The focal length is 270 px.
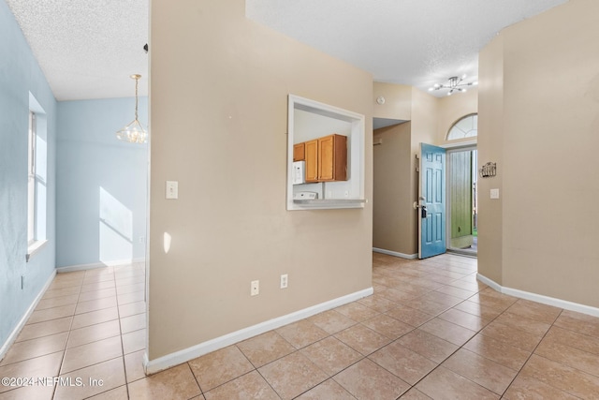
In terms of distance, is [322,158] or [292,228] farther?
[322,158]

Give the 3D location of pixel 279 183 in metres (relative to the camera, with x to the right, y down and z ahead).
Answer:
(-0.18, -0.15, 2.45)

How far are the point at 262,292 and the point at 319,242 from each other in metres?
0.77

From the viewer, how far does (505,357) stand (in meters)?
1.99

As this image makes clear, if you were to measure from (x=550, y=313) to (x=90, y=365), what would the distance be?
164 inches

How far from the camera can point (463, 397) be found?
62.7 inches

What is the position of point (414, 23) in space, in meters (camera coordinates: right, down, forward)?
(1.32, -2.03, 3.09)

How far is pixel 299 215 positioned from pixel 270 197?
14.6 inches

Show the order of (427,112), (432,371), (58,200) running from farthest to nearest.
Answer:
(427,112)
(58,200)
(432,371)

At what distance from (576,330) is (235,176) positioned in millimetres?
3311

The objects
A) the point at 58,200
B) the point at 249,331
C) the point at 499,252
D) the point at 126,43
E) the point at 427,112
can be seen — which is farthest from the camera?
the point at 427,112

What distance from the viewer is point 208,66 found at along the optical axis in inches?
80.1

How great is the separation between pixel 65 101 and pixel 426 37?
526cm

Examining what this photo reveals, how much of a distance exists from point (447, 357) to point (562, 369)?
0.74m

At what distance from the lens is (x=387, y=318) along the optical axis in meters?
2.62

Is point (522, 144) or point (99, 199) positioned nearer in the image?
point (522, 144)

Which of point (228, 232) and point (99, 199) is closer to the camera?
point (228, 232)

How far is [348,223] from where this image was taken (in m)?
3.03

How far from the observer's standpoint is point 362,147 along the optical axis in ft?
10.3

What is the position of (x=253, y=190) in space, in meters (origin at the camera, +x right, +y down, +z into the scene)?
(-0.40, -0.08, 2.29)

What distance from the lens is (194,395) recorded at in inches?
63.2

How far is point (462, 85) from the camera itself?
4.64 meters

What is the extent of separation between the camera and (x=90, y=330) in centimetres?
240
